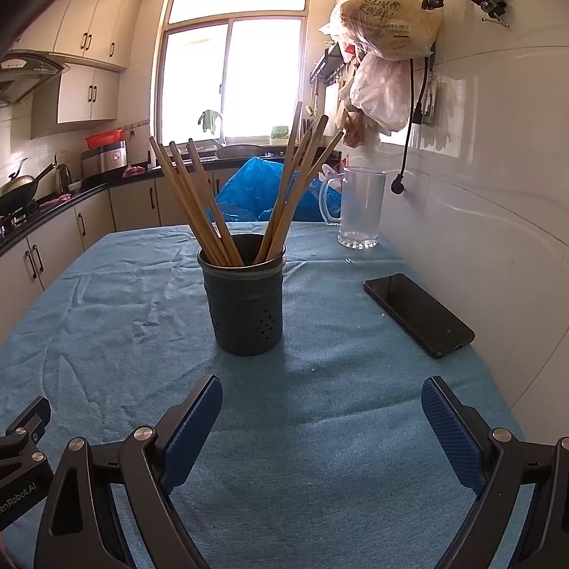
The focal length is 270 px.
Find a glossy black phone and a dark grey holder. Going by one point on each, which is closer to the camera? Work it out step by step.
Glossy black phone: pixel (419, 313), depth ≈ 32.9 cm
Dark grey holder: pixel (246, 302), depth ≈ 22.4 cm
Compare the depths: 22.4 < 32.9
Closer: dark grey holder
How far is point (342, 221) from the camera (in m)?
0.501
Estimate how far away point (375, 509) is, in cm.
14.3
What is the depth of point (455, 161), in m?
0.444
